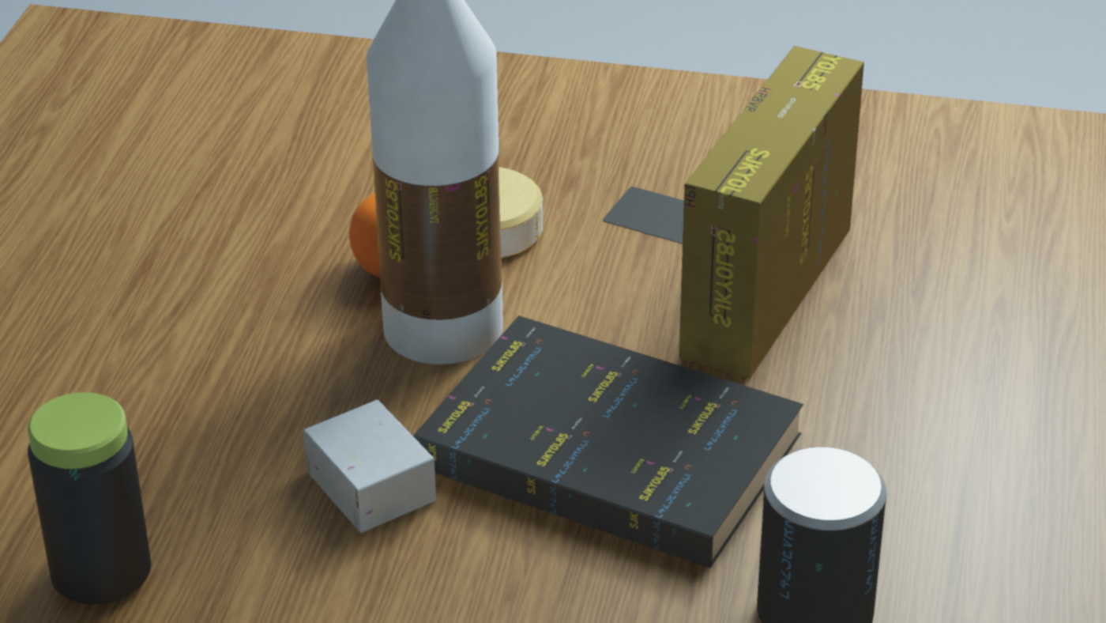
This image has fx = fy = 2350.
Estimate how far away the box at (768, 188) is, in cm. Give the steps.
Actual size ≈ 23.1 cm
Edges: (753, 373), (779, 64)
Apparent size = √((779 - 753)² + (373 - 64)²) = 310 px
Distance from the camera = focal length · actual size / apparent size = 2350 · 23.1 / 310 = 175.1 cm
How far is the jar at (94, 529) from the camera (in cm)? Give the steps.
Actual size ≈ 13.8 cm
Edges: (70, 394), (108, 602)
Apparent size = √((108 - 70)² + (602 - 394)²) = 211 px
Distance from the camera = focal length · actual size / apparent size = 2350 · 13.8 / 211 = 153.7 cm
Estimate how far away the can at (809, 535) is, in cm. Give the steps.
Actual size ≈ 7.2 cm
Edges: (761, 533), (880, 540)
Apparent size = √((880 - 761)² + (540 - 533)²) = 119 px
Distance from the camera = focal length · actual size / apparent size = 2350 · 7.2 / 119 = 142.2 cm
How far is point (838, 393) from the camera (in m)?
1.666
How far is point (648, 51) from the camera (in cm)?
353.2
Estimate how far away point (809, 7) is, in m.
3.635
